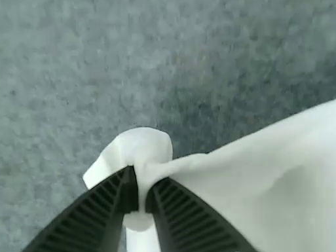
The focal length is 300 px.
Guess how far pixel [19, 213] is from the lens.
0.219 meters
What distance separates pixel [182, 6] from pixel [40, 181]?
0.181 meters
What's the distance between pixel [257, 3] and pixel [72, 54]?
0.158 meters
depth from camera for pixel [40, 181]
0.223 meters
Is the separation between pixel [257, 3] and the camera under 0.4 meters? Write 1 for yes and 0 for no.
1
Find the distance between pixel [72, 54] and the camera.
0.246 meters
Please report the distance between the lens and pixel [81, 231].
0.090 meters
